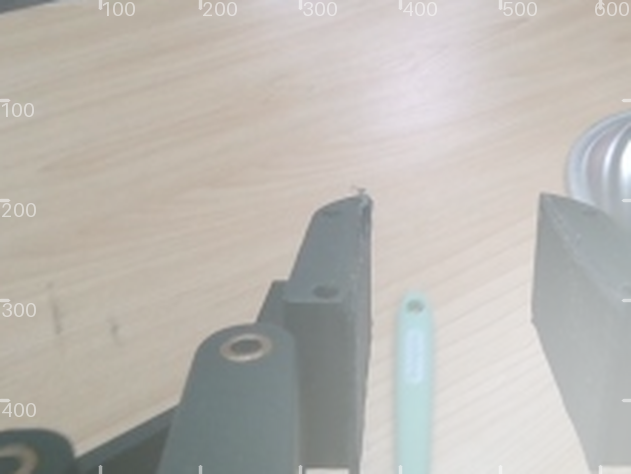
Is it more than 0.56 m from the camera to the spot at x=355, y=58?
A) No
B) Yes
A
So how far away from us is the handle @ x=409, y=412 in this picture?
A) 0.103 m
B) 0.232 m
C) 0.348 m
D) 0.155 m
B
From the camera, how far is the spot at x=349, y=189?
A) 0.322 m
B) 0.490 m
A
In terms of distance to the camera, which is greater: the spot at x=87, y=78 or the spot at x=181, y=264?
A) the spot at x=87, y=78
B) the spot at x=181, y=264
A
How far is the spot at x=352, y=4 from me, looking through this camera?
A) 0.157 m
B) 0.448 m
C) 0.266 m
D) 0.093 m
B
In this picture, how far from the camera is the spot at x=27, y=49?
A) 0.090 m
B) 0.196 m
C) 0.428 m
C
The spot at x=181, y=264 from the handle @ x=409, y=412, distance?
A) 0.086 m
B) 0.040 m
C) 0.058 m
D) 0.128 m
D
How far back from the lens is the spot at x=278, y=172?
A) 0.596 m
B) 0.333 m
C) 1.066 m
B
